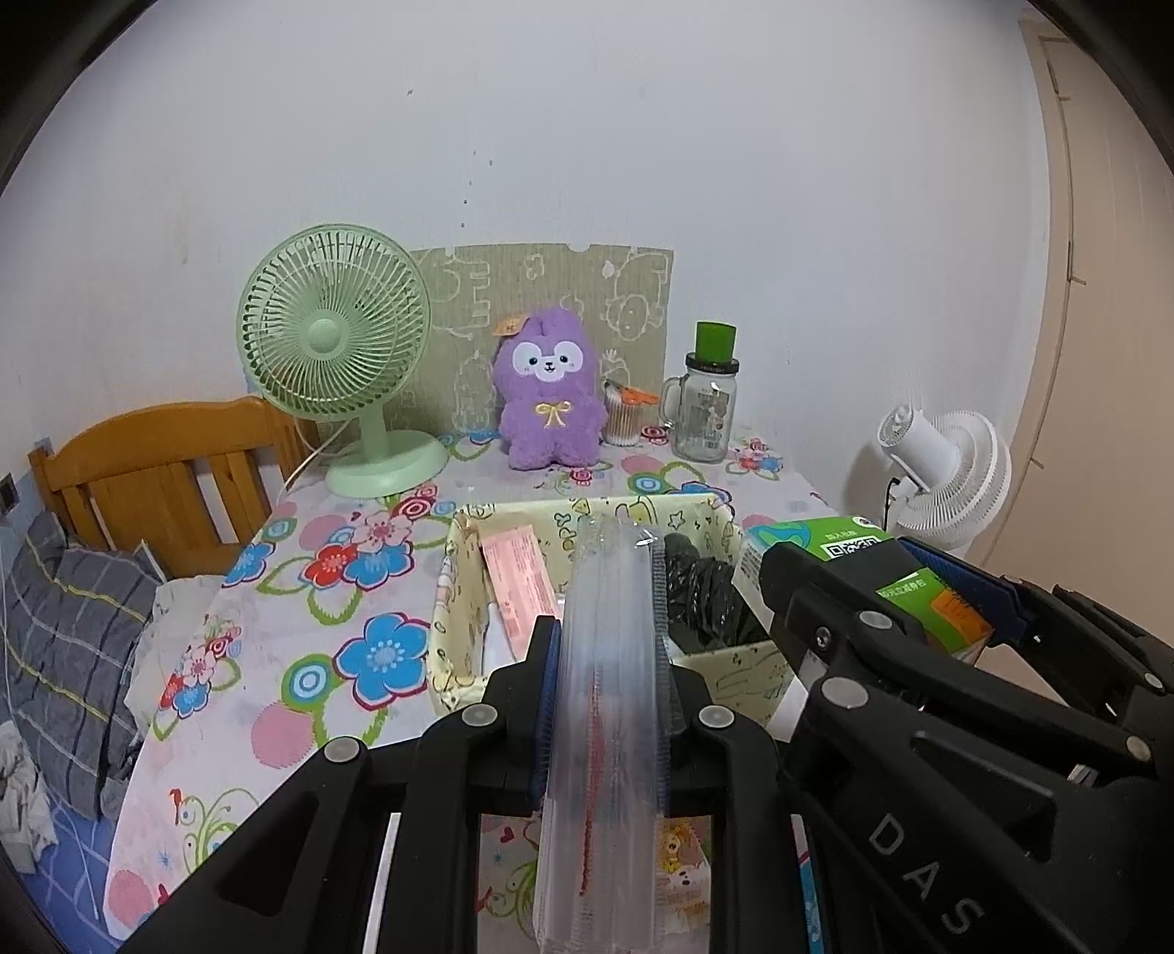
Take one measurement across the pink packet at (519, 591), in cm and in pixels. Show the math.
Actual size ≈ 4.1 cm
Edges: (495, 599), (550, 583)
Size in the image = √((550 − 495)² + (599 − 583)²) = 57 px
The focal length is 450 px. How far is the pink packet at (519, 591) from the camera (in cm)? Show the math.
Distance from the camera = focal length × actual size ÷ size in the image = 450 × 4.1 ÷ 57 = 32.4 cm
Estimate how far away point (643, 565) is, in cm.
10.3
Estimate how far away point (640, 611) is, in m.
0.095
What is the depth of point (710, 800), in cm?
6.4
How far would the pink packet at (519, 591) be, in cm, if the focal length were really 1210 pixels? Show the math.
Distance from the camera = focal length × actual size ÷ size in the image = 1210 × 4.1 ÷ 57 = 87.0 cm
